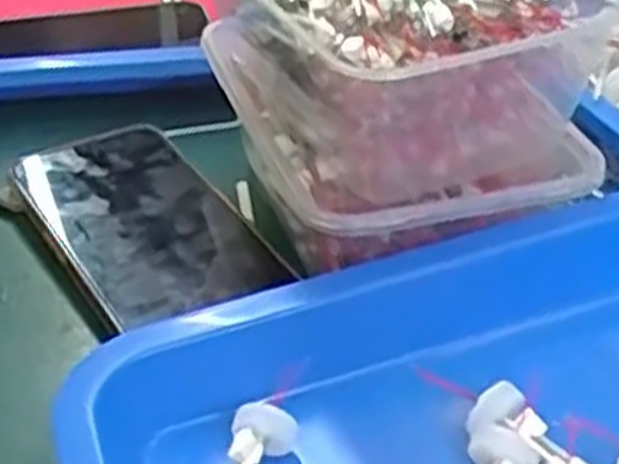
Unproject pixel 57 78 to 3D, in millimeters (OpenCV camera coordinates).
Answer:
(-129, -78, 532)

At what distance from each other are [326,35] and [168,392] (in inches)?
5.32

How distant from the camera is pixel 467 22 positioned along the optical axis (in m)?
0.383

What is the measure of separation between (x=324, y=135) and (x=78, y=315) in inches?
4.70

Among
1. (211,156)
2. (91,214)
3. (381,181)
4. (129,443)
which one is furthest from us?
(211,156)

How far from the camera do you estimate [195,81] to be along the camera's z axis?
1.819ft

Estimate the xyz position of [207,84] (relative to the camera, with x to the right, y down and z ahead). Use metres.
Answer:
(-0.053, -0.077, 0.550)

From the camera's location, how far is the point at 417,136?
1.311 ft

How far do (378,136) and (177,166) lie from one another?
11.8 centimetres

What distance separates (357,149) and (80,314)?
126 mm

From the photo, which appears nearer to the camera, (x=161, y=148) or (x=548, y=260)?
(x=548, y=260)

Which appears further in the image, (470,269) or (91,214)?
(91,214)

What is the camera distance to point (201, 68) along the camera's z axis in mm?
551

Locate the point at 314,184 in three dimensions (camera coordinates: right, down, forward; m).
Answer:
(0.002, -0.018, 0.401)

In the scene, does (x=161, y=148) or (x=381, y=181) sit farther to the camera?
(x=161, y=148)

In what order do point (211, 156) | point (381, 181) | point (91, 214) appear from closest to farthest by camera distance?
point (381, 181)
point (91, 214)
point (211, 156)

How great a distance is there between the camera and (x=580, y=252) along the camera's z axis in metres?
0.393

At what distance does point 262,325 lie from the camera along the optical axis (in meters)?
0.365

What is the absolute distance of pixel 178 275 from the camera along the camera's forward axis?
0.419 metres

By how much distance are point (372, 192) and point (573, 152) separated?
0.250 feet

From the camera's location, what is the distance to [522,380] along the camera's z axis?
0.412m

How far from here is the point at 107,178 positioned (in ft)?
1.558

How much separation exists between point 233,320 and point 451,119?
114 millimetres
